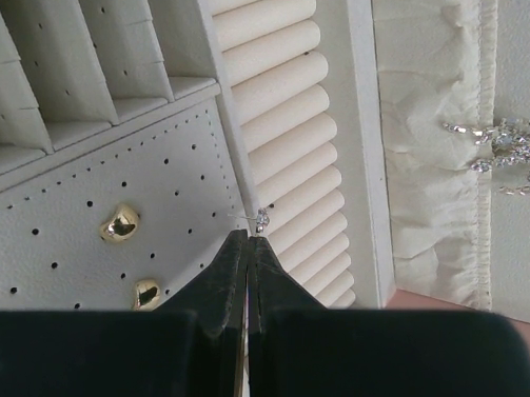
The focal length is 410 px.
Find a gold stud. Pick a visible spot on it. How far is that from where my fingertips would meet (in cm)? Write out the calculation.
Where the fingertips would meet: at (246, 244), depth ≈ 14.9 cm
Gold stud: at (120, 226), depth ≈ 12.7 cm
Ahead = object depth - fingertip depth = 12.7 - 14.9 = -2.2 cm
Right of the fingertips ≈ -3.9 cm
Down from the fingertips ≈ -0.8 cm
Total distance = √(ahead² + right² + down²) = √((-2.2)² + (-3.9)² + (-0.8)²) = 4.5 cm
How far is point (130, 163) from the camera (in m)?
0.127
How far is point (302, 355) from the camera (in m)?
0.032
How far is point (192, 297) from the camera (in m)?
0.087
